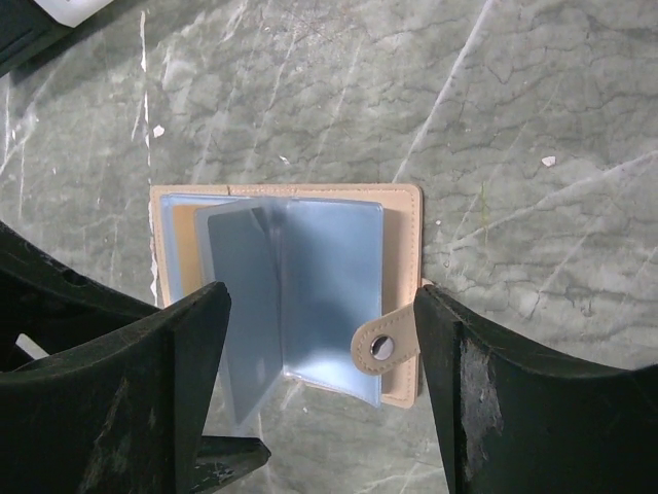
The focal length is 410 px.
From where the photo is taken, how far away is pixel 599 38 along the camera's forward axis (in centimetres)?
13.9

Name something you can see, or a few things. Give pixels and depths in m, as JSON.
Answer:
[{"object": "table", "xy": [514, 103], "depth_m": 0.153}, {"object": "card holder", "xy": [303, 235], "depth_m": 0.193}]

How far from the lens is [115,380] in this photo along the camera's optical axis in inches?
2.93

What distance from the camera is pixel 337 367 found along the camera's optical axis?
0.198m

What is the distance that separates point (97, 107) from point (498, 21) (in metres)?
0.232

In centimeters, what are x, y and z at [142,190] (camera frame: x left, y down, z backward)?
(11.9, -3.2, -24.6)

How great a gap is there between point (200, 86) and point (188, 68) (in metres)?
0.013

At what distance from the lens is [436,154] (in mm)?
169

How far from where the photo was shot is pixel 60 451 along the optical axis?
6.1cm

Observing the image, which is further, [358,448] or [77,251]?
[77,251]

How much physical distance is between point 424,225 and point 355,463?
0.442 ft

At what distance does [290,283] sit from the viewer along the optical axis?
201 mm

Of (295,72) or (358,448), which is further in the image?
(358,448)

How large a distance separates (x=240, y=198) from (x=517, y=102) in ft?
0.447

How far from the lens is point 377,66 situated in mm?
172

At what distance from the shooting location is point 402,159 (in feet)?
0.575

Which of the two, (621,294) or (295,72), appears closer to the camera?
(621,294)

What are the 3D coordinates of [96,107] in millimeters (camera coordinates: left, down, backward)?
(150, -85, -249)
